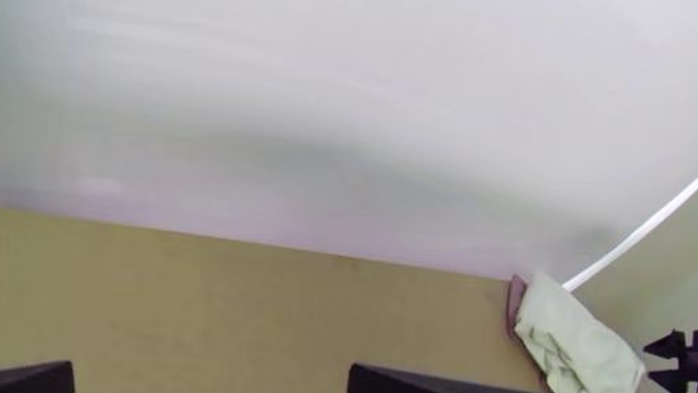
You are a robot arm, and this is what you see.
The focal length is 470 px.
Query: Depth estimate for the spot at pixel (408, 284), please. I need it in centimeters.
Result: Around 71 centimetres.
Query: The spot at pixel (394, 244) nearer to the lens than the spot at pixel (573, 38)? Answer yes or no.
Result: No.
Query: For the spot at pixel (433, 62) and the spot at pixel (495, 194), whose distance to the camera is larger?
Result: The spot at pixel (495, 194).
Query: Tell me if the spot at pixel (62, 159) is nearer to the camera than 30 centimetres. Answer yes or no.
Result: No.
